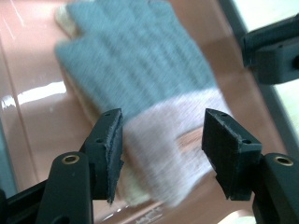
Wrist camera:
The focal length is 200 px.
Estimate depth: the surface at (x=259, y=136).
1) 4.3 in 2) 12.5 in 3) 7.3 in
3
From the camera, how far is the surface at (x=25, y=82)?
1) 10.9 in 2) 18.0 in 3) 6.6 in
3
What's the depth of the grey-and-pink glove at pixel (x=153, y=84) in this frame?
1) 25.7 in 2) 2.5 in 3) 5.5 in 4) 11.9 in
3
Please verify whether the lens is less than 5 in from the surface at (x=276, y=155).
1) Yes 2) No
1
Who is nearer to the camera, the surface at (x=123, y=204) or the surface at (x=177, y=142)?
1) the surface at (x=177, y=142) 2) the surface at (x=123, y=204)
1
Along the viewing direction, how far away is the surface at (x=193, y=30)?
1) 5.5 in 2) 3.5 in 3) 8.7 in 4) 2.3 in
3
